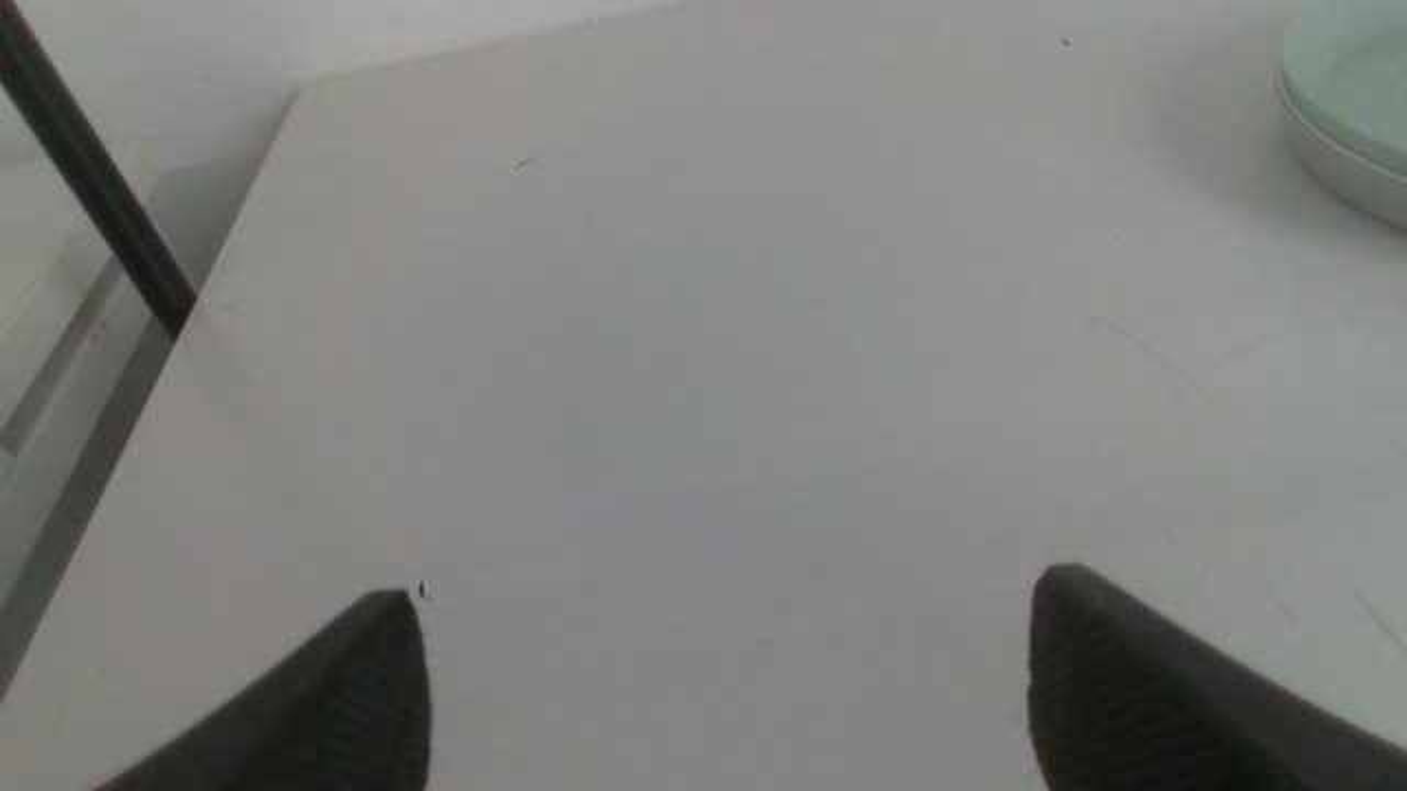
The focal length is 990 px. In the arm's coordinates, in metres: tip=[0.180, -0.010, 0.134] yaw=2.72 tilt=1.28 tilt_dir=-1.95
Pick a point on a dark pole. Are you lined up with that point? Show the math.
Dark pole: at (91, 179)
Where the gripper would land, going straight down: below the image
Error right in the image ≈ -0.243 m
Error up in the image ≈ 0.277 m
Image right, in the arm's axes = (cos(yaw), sin(yaw)) = (cos(2.72), sin(2.72)) = (-0.912, 0.409)
Image up, in the arm's axes = (-sin(yaw), cos(yaw)) = (-0.409, -0.912)
Move = error right × image right + error up × image up = -0.243 × (-0.912, 0.409) + 0.277 × (-0.409, -0.912) = (0.108, -0.352) m
Target = tip + move = (0.180, -0.010) + (0.108, -0.352) = (0.288, -0.362) m
Distance to move = √(0.108² + (-0.352)²) = 0.368 m
Lined up (within 0.02 m)? 0.368 ≥ 0.02, so no
